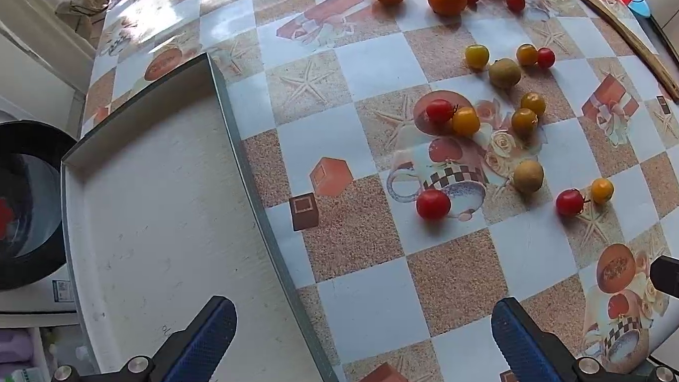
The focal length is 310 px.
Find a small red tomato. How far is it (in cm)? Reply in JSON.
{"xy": [433, 203], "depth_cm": 20.6}
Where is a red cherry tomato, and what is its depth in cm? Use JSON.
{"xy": [570, 200], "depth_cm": 19.9}
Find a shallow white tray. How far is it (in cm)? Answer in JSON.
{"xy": [163, 216], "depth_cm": 22.4}
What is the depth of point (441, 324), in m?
0.204
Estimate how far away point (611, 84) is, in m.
0.238
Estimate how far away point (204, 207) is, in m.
0.224
